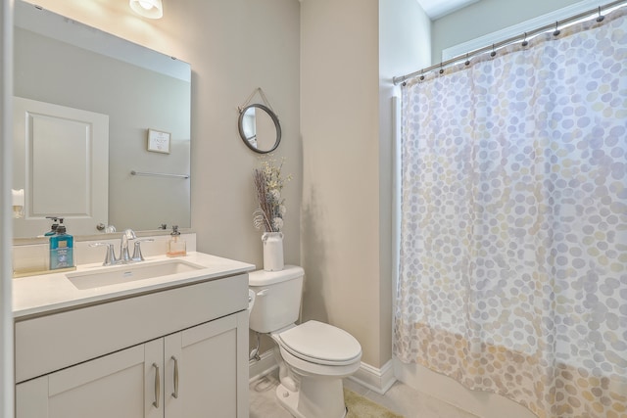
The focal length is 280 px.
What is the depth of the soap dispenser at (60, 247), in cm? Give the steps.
Edges: (61, 218), (62, 269)
Actual size ≈ 20.2 cm
Size in the image = √((62 - 61)² + (269 - 218)²) = 51 px
Depth = focal length · actual size / size in the image = 280 · 20.2 / 51 = 110.9 cm
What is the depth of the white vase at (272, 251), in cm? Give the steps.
Edges: (272, 232), (273, 271)
Actual size ≈ 25.2 cm
Size in the image = √((273 - 272)² + (271 - 232)²) = 39 px
Depth = focal length · actual size / size in the image = 280 · 25.2 / 39 = 180.9 cm
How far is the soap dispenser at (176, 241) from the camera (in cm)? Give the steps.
Edges: (176, 225), (176, 257)
Actual size ≈ 16.3 cm
Size in the image = 257 - 225 = 32 px
Depth = focal length · actual size / size in the image = 280 · 16.3 / 32 = 142.6 cm
